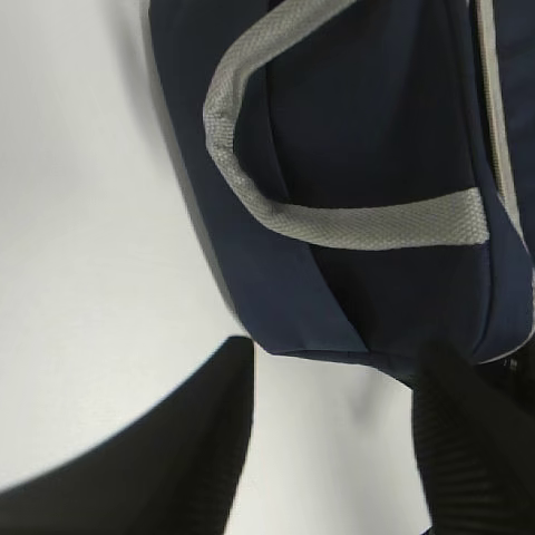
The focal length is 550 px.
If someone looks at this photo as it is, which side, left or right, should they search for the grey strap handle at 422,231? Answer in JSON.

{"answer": "right"}

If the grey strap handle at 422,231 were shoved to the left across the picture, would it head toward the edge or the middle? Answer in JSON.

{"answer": "the middle"}

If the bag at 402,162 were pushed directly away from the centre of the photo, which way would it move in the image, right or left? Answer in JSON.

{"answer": "right"}

